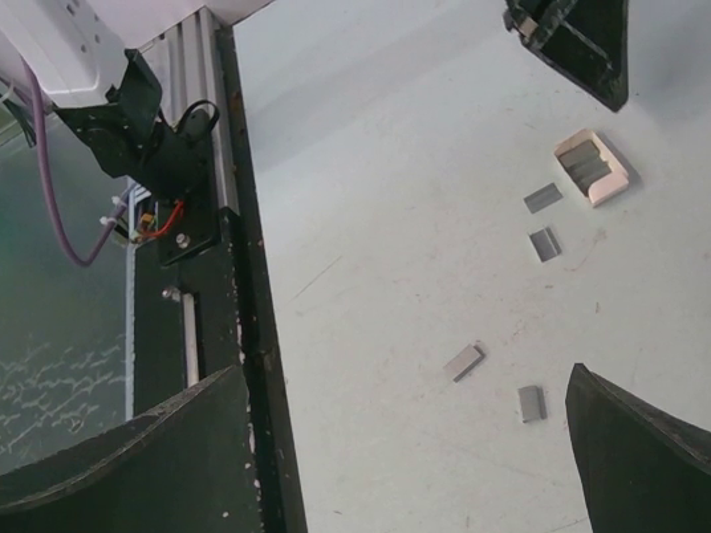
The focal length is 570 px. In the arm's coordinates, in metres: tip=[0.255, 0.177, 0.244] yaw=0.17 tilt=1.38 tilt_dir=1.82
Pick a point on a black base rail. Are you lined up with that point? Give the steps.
Black base rail: at (247, 333)
Going straight down, the gripper lands at: (552, 510)
Gap right in the image ~ -0.247 m
Gap up in the image ~ 0.163 m
Image right, in the arm's axes = (cos(yaw), sin(yaw)) = (cos(0.17), sin(0.17)) = (0.986, 0.169)
Image up, in the arm's axes = (-sin(yaw), cos(yaw)) = (-0.169, 0.986)
Move = gap right * image right + gap up * image up = -0.247 * (0.986, 0.169) + 0.163 * (-0.169, 0.986) = (-0.271, 0.119) m
New position = tip + move = (0.255, 0.177) + (-0.271, 0.119) = (-0.016, 0.296) m
Distance to move = sqrt((-0.271)**2 + 0.119**2) = 0.296 m
Lined up (within 0.02 m)? 0.296 >= 0.02, so no
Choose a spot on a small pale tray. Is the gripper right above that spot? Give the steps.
Small pale tray: at (613, 186)
Going straight down, the gripper lands at: (552, 510)
Gap right in the image ~ 0.070 m
Gap up in the image ~ 0.215 m
Image right, in the arm's axes = (cos(yaw), sin(yaw)) = (cos(0.17), sin(0.17)) = (0.986, 0.169)
Image up, in the arm's axes = (-sin(yaw), cos(yaw)) = (-0.169, 0.986)
Move = gap right * image right + gap up * image up = 0.070 * (0.986, 0.169) + 0.215 * (-0.169, 0.986) = (0.033, 0.224) m
New position = tip + move = (0.255, 0.177) + (0.033, 0.224) = (0.288, 0.401) m
Distance to move = sqrt(0.033**2 + 0.224**2) = 0.226 m
Lined up (within 0.02 m)? 0.226 >= 0.02, so no
